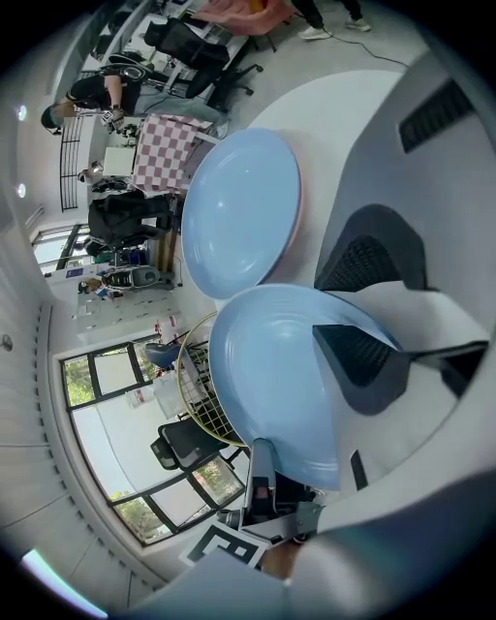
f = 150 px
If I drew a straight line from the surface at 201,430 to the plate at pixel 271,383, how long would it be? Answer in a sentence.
The segment joining the surface at 201,430 and the plate at pixel 271,383 has a length of 1.516 meters.
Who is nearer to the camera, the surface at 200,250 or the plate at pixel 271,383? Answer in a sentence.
Of the surface at 200,250 and the plate at pixel 271,383, the shallower in depth is the plate at pixel 271,383.
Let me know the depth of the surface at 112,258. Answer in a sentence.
In camera coordinates, the surface at 112,258 has a depth of 2.801 meters.
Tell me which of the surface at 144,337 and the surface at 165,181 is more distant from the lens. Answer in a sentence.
Of the two, the surface at 144,337 and the surface at 165,181, the farther is the surface at 144,337.
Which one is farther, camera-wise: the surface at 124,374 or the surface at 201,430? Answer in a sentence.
As for the surface at 124,374 and the surface at 201,430, the farther away is the surface at 124,374.
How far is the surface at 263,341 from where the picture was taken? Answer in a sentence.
Relative to the camera, the surface at 263,341 sits at a depth of 0.152 meters.
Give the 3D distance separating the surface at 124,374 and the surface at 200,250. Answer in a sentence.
The surface at 200,250 lies at a distance from the surface at 124,374 of about 3.085 meters.
